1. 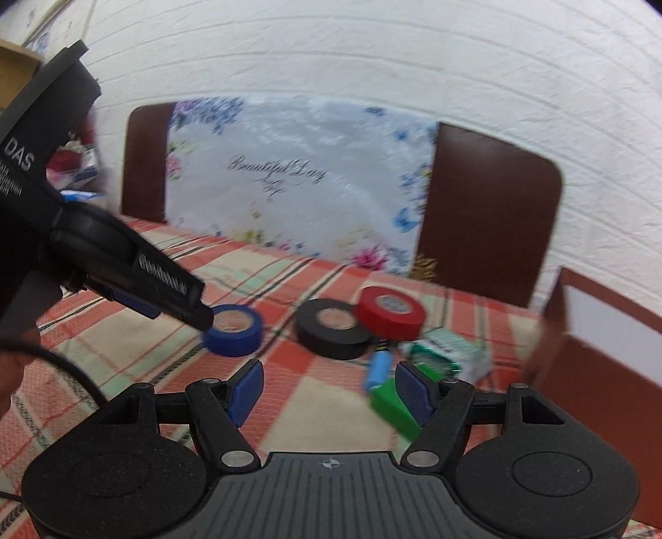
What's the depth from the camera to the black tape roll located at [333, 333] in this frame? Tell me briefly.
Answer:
26.8 centimeters.
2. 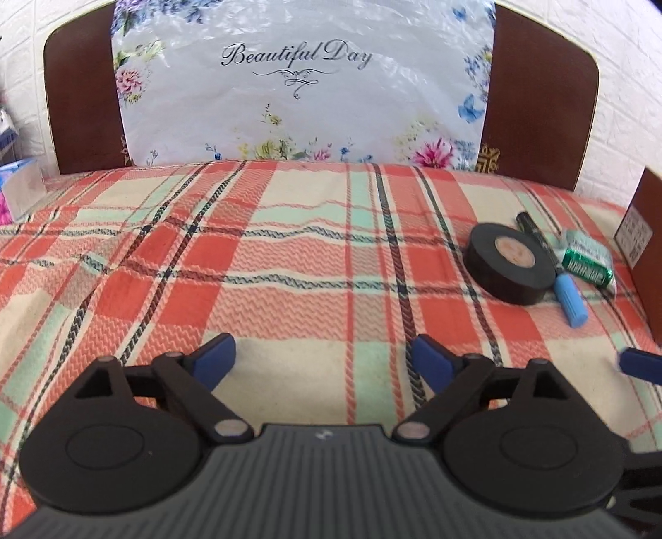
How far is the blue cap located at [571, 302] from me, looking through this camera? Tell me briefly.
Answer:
That's 16.7 centimeters.
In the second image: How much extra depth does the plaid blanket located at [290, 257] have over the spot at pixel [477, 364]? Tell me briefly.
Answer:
Around 11.0 centimeters deeper.
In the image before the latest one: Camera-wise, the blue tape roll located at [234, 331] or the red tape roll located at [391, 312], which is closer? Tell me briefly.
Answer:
The blue tape roll is nearer.
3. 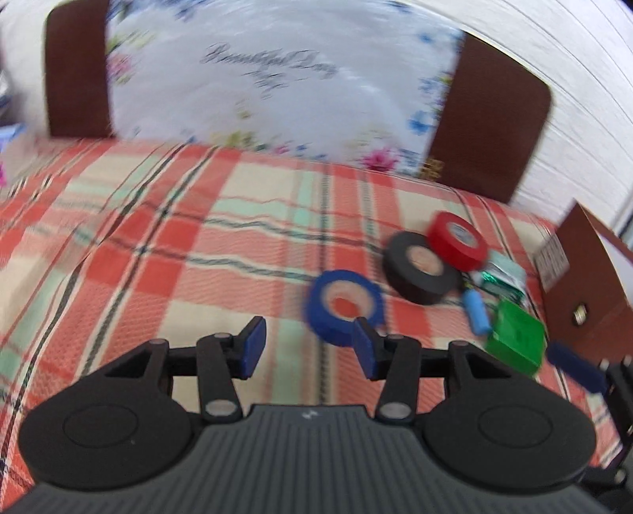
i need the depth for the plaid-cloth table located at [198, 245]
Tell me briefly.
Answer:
Depth: 23.1 centimeters.
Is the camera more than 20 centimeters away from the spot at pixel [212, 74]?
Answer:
yes
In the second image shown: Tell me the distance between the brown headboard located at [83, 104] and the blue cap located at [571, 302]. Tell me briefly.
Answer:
Straight line: 58.6 centimeters.
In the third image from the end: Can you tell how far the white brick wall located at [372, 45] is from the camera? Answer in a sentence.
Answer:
The white brick wall located at [372, 45] sits about 40.1 centimeters away.
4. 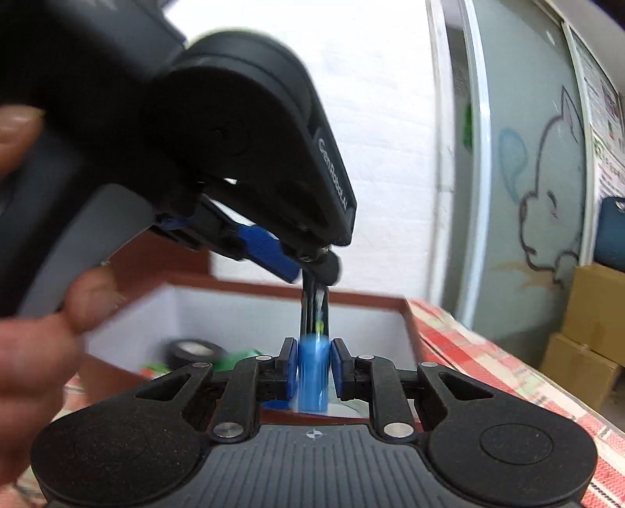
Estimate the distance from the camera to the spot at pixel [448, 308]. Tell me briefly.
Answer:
The camera is 71.3 centimeters from the spot at pixel [448, 308].
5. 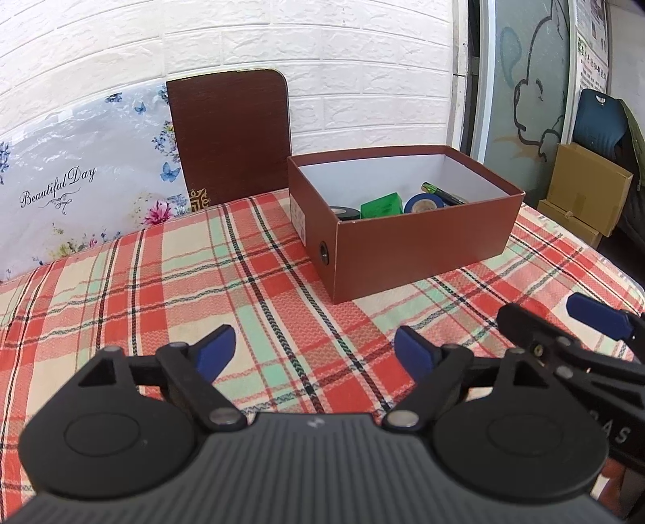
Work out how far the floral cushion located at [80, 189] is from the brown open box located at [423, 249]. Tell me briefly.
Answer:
Around 53.3 centimeters, point to point.
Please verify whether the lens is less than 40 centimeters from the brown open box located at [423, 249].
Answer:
yes
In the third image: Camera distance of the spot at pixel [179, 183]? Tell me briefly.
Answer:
Its depth is about 28.1 centimeters.
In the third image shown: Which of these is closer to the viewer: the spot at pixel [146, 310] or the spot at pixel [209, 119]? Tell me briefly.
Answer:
The spot at pixel [146, 310], I think.
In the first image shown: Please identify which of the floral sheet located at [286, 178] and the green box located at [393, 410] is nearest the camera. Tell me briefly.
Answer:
The green box is closest.
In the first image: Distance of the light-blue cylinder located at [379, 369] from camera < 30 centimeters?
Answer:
yes
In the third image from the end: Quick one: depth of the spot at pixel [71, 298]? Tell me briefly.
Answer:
About 16.7 centimeters from the camera.
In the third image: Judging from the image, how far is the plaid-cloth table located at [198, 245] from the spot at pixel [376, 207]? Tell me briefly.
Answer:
Approximately 19.3 centimeters.
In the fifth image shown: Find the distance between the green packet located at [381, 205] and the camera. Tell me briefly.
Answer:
Its depth is about 41.7 centimeters.
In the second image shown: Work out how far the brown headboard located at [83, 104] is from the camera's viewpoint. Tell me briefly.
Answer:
29.1 centimeters from the camera.
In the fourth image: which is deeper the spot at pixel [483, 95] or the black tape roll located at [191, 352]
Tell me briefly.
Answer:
The spot at pixel [483, 95] is the more distant one.
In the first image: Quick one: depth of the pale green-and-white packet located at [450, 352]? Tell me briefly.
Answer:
Somewhere near 25.2 centimeters.
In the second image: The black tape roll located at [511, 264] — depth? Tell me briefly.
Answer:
That's 18.4 centimeters.
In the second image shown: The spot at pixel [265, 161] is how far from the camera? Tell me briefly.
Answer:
About 33.9 centimeters from the camera.
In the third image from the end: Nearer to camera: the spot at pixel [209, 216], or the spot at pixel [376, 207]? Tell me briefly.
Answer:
The spot at pixel [209, 216], by the look of it.
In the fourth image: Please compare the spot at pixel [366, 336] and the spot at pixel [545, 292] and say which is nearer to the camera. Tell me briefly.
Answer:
It's the spot at pixel [366, 336].
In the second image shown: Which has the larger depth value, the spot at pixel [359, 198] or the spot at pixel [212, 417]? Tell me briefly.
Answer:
Probably the spot at pixel [359, 198].
